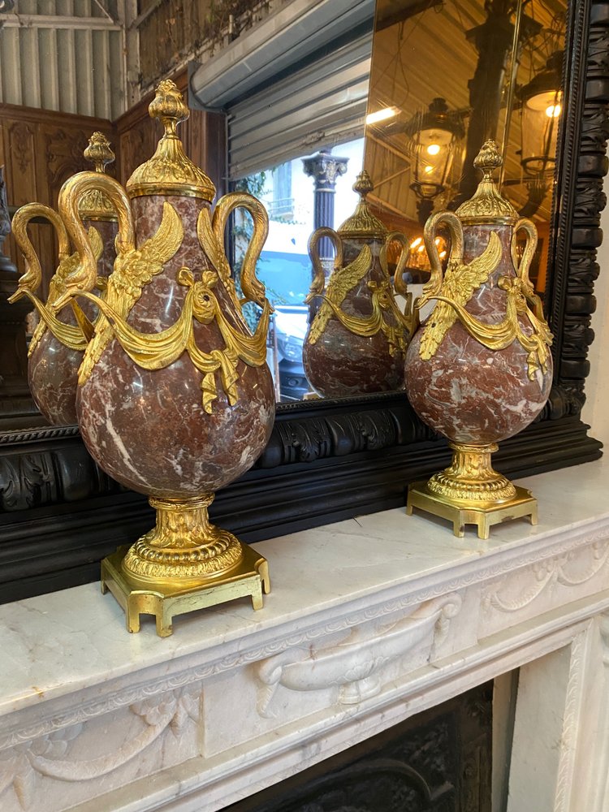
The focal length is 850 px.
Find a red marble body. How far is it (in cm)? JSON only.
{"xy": [170, 398], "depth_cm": 81.7}
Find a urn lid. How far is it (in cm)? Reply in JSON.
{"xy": [169, 155], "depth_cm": 84.3}
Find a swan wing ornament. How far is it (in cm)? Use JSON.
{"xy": [134, 281], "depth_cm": 83.7}
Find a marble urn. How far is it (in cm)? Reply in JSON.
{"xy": [173, 373], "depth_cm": 82.1}
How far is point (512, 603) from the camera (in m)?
1.22
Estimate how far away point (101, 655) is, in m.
0.82
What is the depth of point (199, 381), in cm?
82.4
